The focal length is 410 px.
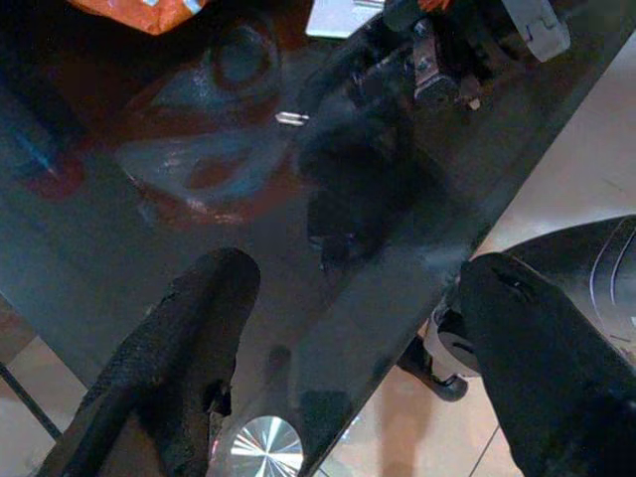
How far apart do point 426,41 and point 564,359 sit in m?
0.120

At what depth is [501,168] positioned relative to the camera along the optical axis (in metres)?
0.227

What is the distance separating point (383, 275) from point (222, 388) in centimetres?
13.4

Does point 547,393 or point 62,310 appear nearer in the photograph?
point 547,393

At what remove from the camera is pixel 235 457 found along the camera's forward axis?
16.2 cm

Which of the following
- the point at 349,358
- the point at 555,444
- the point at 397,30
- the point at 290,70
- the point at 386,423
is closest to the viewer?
the point at 555,444

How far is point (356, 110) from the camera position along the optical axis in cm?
18.5

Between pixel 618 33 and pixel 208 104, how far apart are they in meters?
0.261

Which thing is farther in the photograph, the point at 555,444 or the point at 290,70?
the point at 290,70

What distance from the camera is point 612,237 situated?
0.279 metres

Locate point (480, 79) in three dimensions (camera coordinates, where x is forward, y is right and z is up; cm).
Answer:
(15.2, 6.1, 6.0)

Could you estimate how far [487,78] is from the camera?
15.1 centimetres

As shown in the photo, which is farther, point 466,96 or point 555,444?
point 466,96

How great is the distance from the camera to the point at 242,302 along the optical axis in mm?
90

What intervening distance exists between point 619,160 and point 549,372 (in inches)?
41.02

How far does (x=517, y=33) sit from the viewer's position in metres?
0.130

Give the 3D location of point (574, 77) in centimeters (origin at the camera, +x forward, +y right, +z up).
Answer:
(24.5, 15.6, 10.0)

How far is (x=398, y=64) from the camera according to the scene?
6.26 inches

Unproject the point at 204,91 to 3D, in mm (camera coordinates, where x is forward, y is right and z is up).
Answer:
(236, -69, 87)

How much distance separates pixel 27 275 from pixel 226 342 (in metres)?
0.172

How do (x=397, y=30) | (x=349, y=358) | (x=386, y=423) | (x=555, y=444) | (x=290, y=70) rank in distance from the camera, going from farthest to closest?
(x=386, y=423), (x=290, y=70), (x=349, y=358), (x=397, y=30), (x=555, y=444)

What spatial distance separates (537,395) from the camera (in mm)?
68
